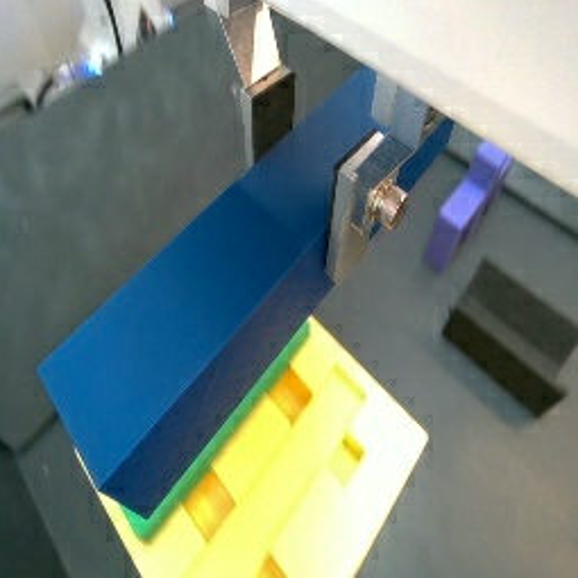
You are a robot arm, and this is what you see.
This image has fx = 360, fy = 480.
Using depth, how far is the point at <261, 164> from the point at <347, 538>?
About 244 mm
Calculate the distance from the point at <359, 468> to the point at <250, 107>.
About 257 mm
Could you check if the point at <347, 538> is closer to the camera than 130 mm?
No
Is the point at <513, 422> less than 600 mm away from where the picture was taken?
Yes
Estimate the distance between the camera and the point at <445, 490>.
About 357 mm
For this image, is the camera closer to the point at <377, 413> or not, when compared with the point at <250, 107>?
No
